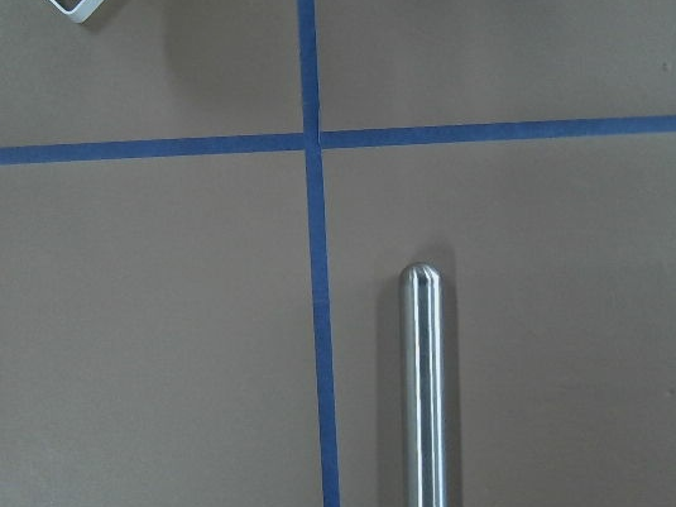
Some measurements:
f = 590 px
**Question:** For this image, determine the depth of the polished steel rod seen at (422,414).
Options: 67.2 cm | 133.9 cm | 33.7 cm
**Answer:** 33.7 cm

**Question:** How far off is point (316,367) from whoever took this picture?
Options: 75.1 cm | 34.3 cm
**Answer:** 34.3 cm

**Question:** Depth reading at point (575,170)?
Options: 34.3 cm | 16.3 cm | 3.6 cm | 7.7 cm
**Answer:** 34.3 cm

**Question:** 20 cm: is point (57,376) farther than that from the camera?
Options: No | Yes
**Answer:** Yes

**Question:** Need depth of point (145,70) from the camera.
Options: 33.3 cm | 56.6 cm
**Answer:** 33.3 cm

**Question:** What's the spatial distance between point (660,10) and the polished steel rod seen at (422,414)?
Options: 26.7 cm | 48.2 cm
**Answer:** 26.7 cm

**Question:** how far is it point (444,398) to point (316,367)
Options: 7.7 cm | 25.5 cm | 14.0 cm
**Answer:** 7.7 cm

